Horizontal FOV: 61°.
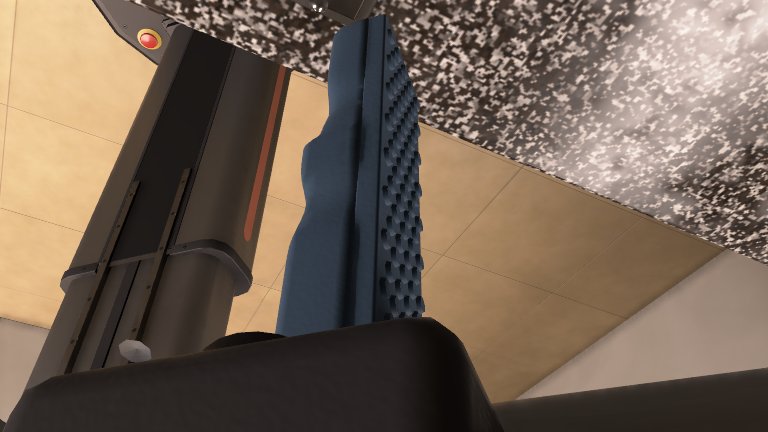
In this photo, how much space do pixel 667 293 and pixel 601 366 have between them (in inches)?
15.40

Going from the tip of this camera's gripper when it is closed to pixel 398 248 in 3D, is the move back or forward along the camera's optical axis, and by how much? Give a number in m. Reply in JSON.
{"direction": "back", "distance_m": 0.037}

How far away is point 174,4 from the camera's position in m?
0.519

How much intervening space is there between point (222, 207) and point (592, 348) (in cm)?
206.1

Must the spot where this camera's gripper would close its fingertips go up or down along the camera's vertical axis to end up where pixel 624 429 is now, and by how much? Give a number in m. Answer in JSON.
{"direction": "down", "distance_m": 0.049}

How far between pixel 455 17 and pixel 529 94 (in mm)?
103

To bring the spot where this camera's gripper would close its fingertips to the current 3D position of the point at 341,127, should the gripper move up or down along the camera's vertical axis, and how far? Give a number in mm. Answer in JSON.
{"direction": "down", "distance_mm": 18}

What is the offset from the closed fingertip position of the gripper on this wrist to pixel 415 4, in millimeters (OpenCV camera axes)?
(20, -135, 382)

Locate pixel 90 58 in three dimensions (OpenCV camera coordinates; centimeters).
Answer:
(-73.7, -39.6, 163.4)

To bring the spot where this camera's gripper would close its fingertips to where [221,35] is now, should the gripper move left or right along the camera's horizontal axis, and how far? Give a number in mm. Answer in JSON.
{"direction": "left", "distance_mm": 139}

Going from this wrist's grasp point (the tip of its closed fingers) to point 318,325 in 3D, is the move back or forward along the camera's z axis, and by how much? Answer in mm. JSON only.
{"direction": "back", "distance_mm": 54}

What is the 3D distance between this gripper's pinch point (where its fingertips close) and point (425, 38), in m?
0.421

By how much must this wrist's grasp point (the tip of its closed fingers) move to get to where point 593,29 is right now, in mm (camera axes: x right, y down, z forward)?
(165, -119, 395)

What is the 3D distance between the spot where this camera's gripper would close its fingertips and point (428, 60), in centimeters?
43.2

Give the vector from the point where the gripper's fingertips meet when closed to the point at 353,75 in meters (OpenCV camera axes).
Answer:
(-0.010, 0.008, -0.018)

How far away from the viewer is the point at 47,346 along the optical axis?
0.779 meters

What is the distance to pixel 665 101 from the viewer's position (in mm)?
578

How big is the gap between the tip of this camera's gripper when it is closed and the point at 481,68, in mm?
442

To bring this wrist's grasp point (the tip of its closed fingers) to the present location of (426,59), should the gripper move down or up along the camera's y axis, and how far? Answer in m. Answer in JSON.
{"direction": "up", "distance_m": 0.100}

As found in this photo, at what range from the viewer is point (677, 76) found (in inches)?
22.00
